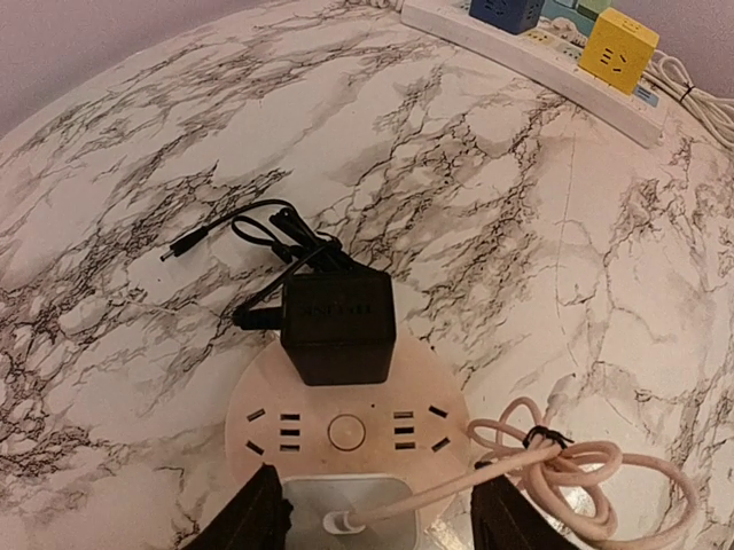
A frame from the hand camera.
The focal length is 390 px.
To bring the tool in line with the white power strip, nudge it right.
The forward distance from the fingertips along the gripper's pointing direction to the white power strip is 12.0 in.
